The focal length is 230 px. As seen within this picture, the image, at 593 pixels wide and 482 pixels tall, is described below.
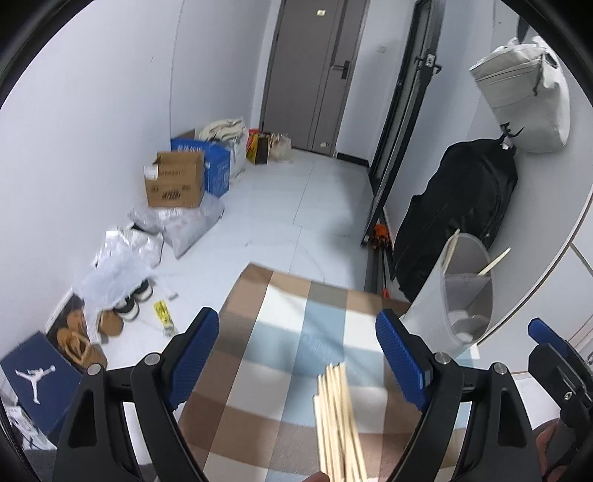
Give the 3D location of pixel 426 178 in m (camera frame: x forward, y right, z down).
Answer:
(0.866, 0.586, -0.336)

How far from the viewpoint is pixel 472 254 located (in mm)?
237

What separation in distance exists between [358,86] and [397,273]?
2.049 m

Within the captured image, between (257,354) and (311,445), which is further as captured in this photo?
(257,354)

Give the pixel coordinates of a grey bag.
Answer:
[526,92]

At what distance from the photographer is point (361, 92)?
176.9 cm

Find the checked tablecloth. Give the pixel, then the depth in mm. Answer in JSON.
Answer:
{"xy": [281, 333], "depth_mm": 291}

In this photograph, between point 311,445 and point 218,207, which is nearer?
point 311,445

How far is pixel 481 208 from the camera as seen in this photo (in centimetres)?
33.6

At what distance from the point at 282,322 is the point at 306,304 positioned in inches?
1.97

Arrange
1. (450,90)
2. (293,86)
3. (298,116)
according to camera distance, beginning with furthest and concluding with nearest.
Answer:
1. (298,116)
2. (293,86)
3. (450,90)

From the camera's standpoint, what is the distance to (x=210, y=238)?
3.334 ft

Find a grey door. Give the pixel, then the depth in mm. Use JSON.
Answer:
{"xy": [311, 74], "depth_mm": 1749}

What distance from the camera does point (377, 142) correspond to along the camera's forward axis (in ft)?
6.785

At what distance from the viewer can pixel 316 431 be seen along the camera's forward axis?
19.8cm

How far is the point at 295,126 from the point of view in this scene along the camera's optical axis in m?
2.162

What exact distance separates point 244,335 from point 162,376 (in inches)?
8.91

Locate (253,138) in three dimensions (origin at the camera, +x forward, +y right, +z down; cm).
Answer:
(163.8, -33.8, -92.2)

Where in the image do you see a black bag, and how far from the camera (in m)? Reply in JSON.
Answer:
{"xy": [463, 211], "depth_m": 0.378}

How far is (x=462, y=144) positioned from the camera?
1.285ft

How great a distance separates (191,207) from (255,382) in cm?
90.8
